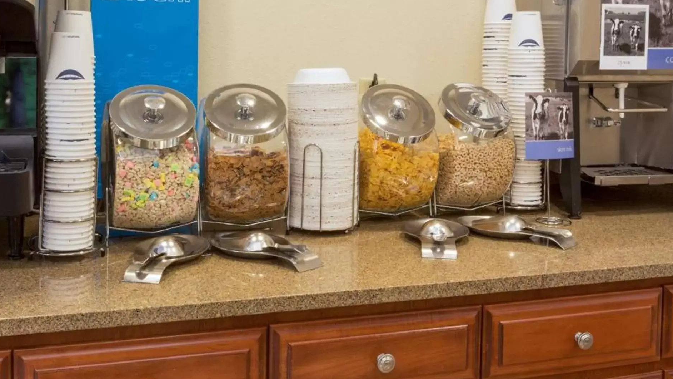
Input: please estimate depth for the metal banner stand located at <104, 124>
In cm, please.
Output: About 177.8 cm
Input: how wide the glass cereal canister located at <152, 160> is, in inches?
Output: About 5.9 in
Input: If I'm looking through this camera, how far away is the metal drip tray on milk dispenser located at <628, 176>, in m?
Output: About 2.024 m
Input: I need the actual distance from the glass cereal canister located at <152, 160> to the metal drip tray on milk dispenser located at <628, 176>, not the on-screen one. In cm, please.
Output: About 100.5 cm
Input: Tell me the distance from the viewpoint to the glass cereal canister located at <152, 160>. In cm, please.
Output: About 170.4 cm
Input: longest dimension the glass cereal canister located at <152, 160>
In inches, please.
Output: About 10.1 in
